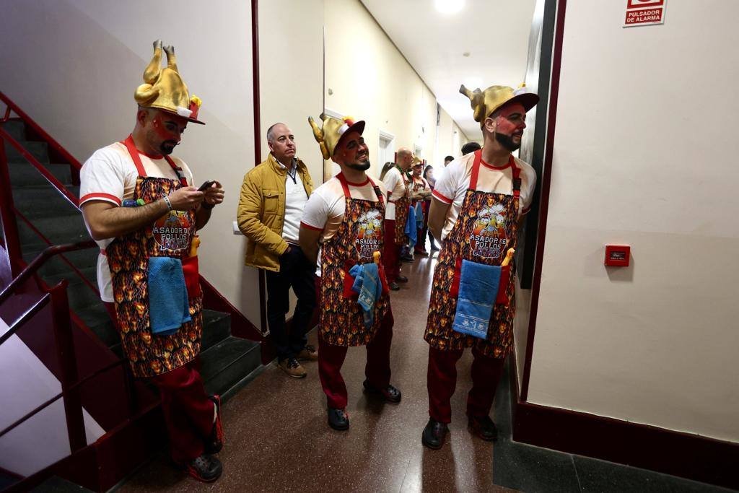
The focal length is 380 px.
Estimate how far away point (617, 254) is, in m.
1.68
